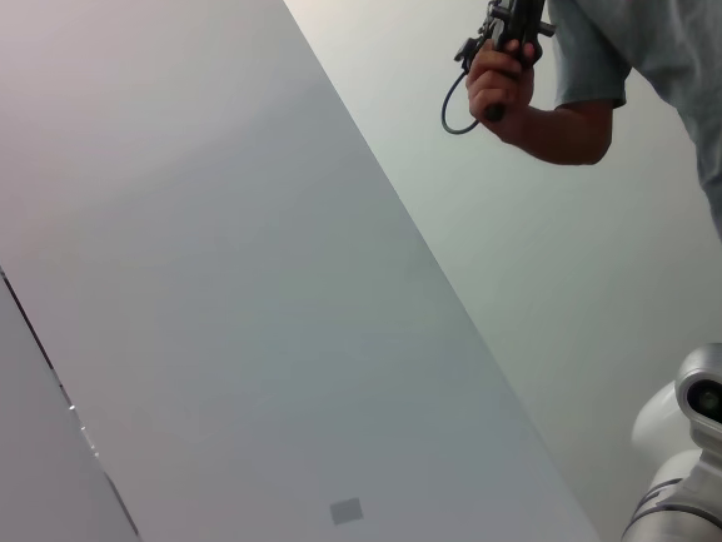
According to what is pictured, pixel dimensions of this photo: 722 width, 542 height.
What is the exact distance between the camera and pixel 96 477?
800 mm

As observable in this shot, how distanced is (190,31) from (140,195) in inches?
7.11

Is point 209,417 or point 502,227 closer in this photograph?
point 209,417

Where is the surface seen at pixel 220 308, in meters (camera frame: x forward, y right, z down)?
(0.800, -0.148, 0.040)

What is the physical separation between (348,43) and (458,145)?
0.39 meters

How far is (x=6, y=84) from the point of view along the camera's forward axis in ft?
2.73

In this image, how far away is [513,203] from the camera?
186.0 centimetres

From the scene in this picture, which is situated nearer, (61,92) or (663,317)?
(61,92)

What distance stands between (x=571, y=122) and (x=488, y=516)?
524 millimetres

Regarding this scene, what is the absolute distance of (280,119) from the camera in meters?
0.80

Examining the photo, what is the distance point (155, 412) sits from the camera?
2.642ft

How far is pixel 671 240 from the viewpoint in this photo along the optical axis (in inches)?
70.75

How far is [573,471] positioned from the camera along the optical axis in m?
1.82

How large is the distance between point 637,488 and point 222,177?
4.588ft

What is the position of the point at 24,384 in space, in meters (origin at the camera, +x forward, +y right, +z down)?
(0.784, -0.346, 0.117)

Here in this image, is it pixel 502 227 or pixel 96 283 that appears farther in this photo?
pixel 502 227

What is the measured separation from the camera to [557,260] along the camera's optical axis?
1837mm

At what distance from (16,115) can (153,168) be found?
0.16 meters

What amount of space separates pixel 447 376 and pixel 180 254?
30.6 cm

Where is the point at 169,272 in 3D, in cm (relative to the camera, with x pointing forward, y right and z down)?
(80.6, -20.3, 0.1)

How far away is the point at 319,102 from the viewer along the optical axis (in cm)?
79.4
